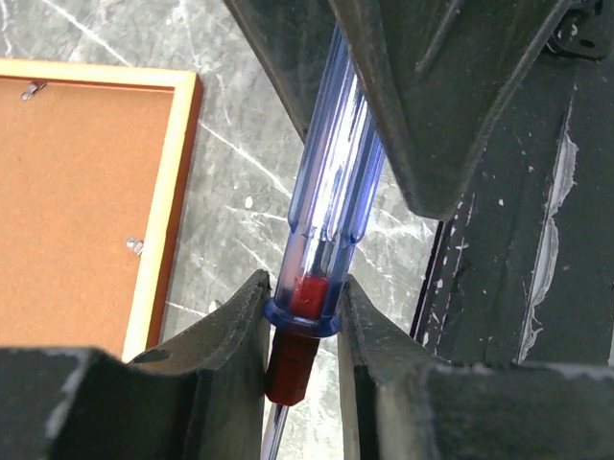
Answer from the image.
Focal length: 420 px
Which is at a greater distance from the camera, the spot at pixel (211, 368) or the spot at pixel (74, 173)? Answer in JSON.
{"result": "spot at pixel (74, 173)"}

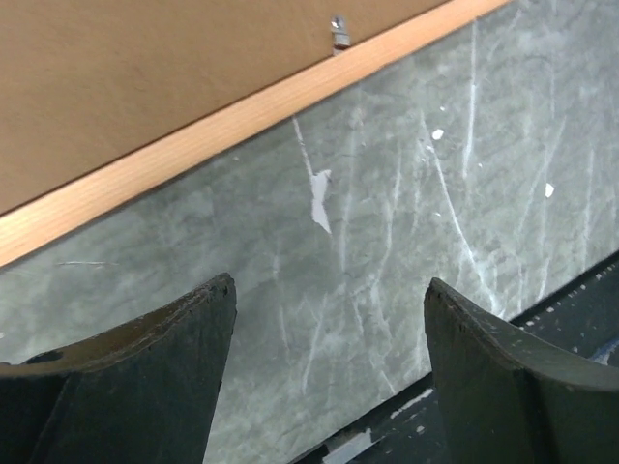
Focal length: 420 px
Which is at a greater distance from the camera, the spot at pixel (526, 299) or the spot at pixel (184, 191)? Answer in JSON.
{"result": "spot at pixel (526, 299)"}

